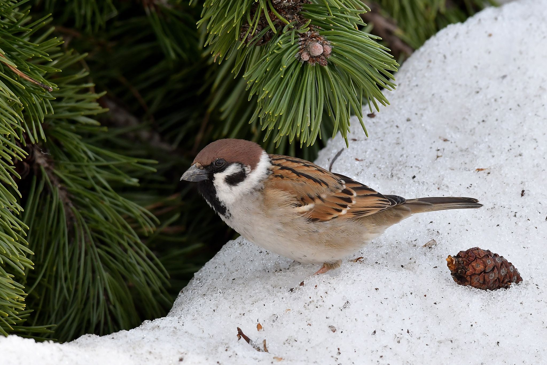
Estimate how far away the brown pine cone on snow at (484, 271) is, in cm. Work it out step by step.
Edges: (447, 262), (522, 278)
Actual size ≈ 3.5 cm
Size in the image = √((522 − 447)² + (278 − 262)²) = 77 px
Focal length ≈ 6950 px
Distance = focal length × actual size ÷ size in the image = 6950 × 3.5 ÷ 77 = 315.9 cm
